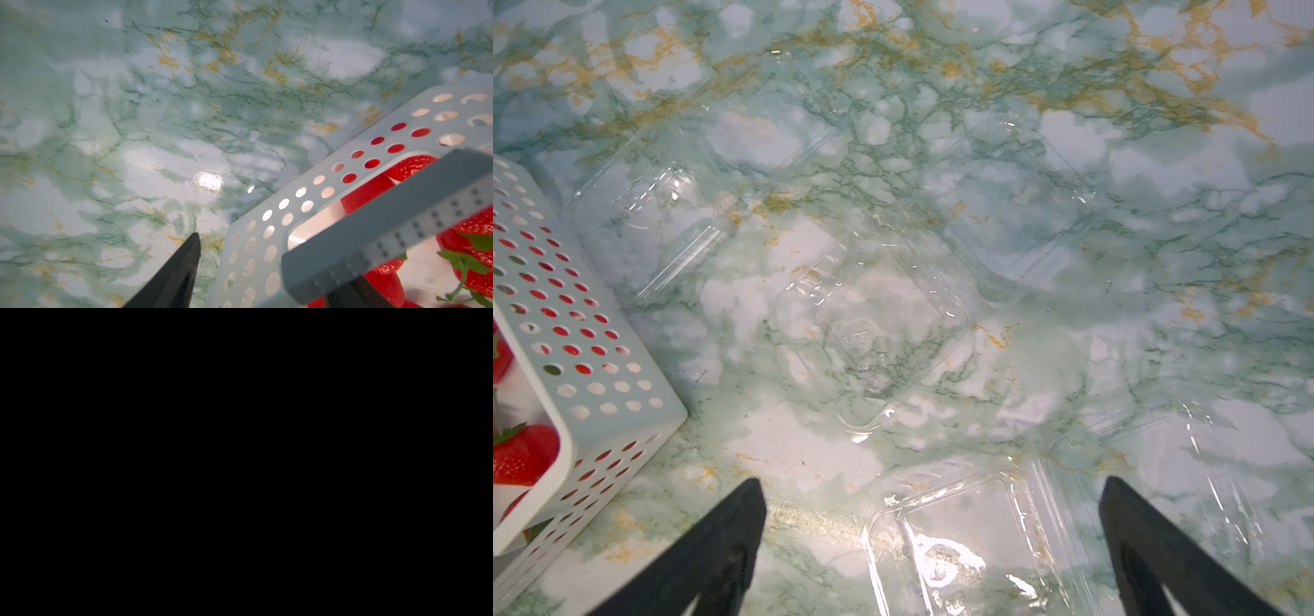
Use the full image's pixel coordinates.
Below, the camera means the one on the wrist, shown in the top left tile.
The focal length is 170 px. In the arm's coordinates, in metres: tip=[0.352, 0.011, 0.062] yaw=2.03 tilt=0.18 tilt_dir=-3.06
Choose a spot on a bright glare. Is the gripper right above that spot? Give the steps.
Bright glare: at (210, 182)
Where the gripper would land: (250, 188)
Offset right in the picture ≈ -0.033 m
Offset up in the picture ≈ 0.006 m
Picture right, in the arm's axes = (cos(yaw), sin(yaw)) = (cos(2.03), sin(2.03)) = (-0.443, 0.896)
Picture up, in the arm's axes = (-sin(yaw), cos(yaw)) = (-0.896, -0.443)
Move = offset right × picture right + offset up × picture up = -0.033 × (-0.443, 0.896) + 0.006 × (-0.896, -0.443) = (0.009, -0.032) m
Goal = tip + move = (0.352, 0.011) + (0.009, -0.032) = (0.361, -0.021) m
Distance to move = √(0.009² + (-0.032)²) = 0.033 m
Lined up (within 0.02 m)? 0.033 ≥ 0.02, so no
